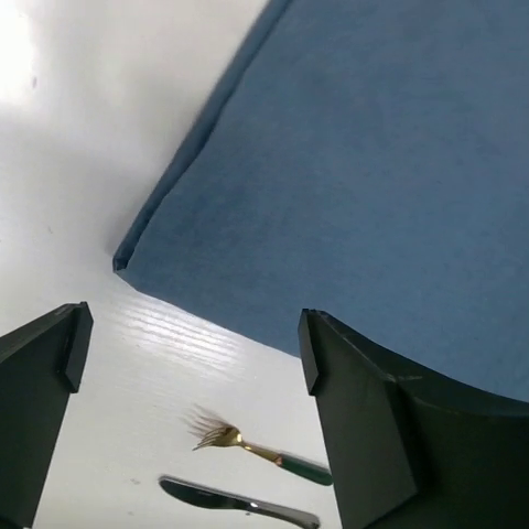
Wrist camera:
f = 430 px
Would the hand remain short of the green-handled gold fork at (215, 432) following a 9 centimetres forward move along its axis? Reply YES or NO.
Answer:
NO
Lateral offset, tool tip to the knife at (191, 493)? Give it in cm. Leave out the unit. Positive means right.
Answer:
-1.1
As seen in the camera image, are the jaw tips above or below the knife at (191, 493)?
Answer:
above
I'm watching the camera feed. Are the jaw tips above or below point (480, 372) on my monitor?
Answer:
above
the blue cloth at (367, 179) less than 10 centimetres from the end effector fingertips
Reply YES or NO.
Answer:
NO
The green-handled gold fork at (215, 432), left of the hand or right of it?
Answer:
right
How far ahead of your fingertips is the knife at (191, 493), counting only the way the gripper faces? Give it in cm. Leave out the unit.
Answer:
1.0
